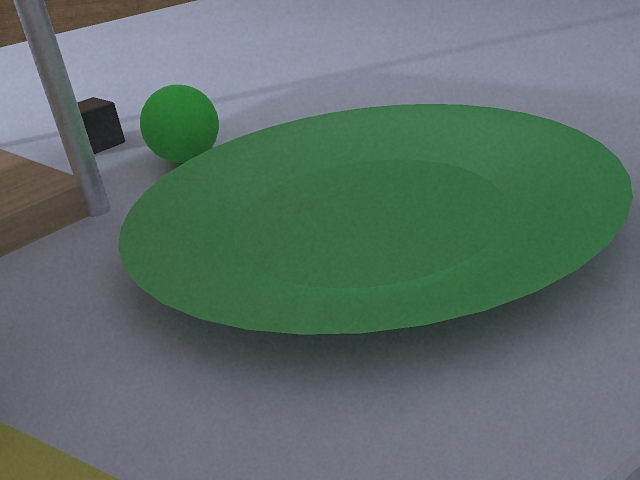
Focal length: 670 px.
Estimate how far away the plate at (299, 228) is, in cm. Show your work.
Real span ~ 17.6 cm
Edges: (120, 252), (630, 185)
Span in pixels = sqrt((630 - 120)**2 + (252 - 185)**2) = 514 px
Distance from the camera = focal length * real span / span in pixels = 670 * 17.6 / 514 = 22.9 cm
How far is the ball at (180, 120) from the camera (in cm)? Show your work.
Real span ~ 3.8 cm
Edges: (144, 140), (212, 104)
Span in pixels = sqrt((212 - 144)**2 + (140 - 104)**2) = 77 px
Distance from the camera = focal length * real span / span in pixels = 670 * 3.8 / 77 = 33.1 cm
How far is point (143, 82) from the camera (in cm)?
52.0
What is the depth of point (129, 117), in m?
0.439
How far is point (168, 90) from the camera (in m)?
0.329
